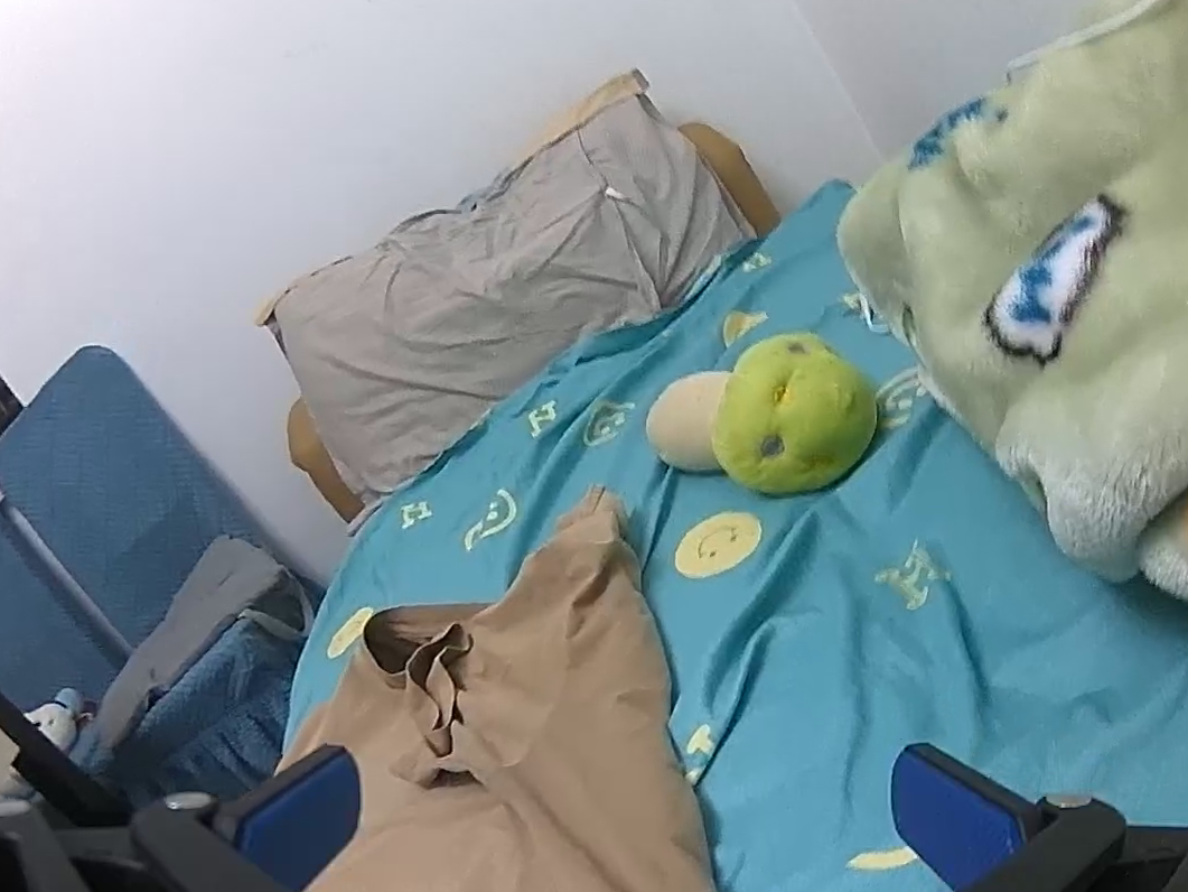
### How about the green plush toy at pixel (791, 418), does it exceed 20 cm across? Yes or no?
No.

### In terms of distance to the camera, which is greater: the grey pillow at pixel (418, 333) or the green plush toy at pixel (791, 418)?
The grey pillow.

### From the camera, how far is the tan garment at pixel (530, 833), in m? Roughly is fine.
0.44 m.

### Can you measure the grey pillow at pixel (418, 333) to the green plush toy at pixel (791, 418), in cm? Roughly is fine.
71 cm.

